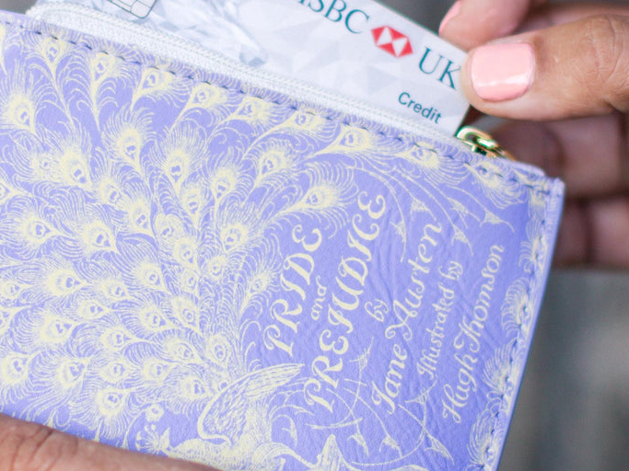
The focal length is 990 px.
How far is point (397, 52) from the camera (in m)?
0.211
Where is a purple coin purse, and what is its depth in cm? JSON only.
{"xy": [219, 279], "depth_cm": 19.1}
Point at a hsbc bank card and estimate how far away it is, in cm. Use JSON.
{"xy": [251, 3], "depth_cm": 20.6}
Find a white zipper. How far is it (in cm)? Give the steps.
Location: (237, 70)
Edge pixels: (33, 5), (497, 156)
Size in pixels = √((497 − 33)² + (156 − 5)²) = 488 px
True size ≈ 9.7 cm
Distance from the camera = focal length × true size ÷ size in pixels = 990 × 9.7 ÷ 488 = 19.7 cm
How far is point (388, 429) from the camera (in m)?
0.195
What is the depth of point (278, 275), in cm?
19.3
